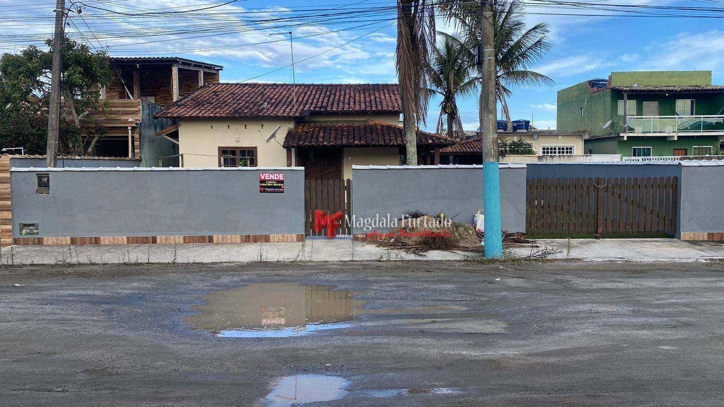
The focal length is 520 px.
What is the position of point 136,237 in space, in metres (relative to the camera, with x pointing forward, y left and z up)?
(13.74, 5.93, -0.90)

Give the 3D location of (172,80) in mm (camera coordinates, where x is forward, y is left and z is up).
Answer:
(26047, 9437, 6144)

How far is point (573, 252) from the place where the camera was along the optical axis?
12.2m

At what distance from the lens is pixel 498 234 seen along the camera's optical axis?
11766 mm

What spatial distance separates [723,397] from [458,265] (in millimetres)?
6794

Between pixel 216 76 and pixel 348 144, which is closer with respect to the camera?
pixel 348 144

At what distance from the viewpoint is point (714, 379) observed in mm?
4930

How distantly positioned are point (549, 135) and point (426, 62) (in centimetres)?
1695

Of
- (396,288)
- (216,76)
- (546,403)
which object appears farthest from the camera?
(216,76)

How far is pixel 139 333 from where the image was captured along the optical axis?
6.55m

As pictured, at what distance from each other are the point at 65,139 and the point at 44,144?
2.70 ft

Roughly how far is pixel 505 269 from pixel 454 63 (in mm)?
21613

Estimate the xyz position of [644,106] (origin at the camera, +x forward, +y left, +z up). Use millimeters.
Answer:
(31703, -17139, 5914)

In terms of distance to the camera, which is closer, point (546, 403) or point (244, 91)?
point (546, 403)

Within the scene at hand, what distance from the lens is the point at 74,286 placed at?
9305mm

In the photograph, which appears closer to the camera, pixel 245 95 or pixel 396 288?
pixel 396 288

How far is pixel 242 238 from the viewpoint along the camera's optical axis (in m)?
13.8

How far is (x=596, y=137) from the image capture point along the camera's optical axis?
1286 inches

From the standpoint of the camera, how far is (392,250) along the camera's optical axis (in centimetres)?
1266

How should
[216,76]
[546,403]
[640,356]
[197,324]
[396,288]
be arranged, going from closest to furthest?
[546,403]
[640,356]
[197,324]
[396,288]
[216,76]

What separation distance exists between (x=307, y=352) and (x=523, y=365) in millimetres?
2293

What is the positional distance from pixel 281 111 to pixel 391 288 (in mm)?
12760

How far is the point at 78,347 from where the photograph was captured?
597 cm
